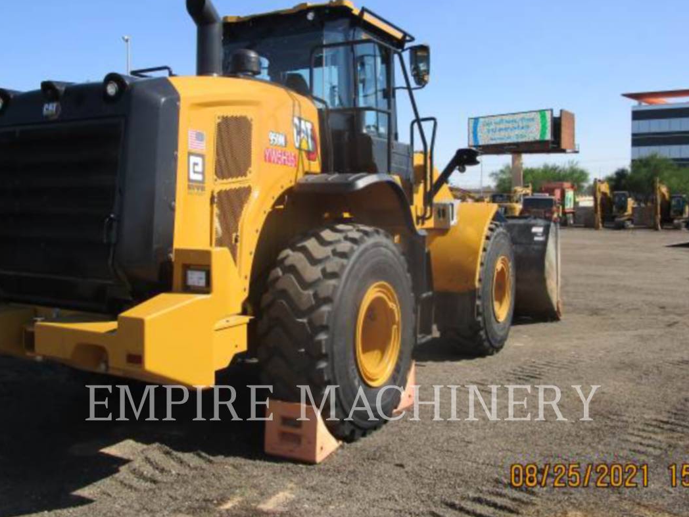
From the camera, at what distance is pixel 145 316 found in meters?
3.44

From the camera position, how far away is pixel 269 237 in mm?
4667

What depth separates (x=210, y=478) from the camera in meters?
4.04

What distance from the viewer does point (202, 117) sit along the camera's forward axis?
412cm

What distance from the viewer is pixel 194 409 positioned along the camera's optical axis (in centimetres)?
536

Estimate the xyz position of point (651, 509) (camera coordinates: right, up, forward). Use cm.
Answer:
(156, -127, 371)

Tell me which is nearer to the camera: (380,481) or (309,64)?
(380,481)

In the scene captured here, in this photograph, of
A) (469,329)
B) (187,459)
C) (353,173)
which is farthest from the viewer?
(469,329)

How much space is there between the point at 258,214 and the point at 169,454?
5.19 feet

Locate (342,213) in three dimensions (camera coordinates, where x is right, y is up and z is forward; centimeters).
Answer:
(-1, 34, 522)

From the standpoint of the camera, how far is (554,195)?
4885 cm

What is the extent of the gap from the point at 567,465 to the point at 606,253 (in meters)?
20.9

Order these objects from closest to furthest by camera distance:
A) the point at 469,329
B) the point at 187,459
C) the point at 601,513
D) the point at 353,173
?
1. the point at 601,513
2. the point at 187,459
3. the point at 353,173
4. the point at 469,329

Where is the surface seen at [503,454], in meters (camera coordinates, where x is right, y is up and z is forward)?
(0.98, -1.20, 4.44)

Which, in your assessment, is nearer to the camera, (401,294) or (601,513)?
(601,513)

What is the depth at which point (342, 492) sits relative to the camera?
12.7 feet

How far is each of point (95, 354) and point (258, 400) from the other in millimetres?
1996

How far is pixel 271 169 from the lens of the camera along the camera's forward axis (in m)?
4.53

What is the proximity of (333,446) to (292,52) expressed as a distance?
306cm

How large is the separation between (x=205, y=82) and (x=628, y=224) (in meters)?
47.4

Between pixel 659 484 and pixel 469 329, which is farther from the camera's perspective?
pixel 469 329

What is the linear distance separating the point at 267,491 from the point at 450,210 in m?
3.61

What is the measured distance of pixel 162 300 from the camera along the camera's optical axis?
3690 mm
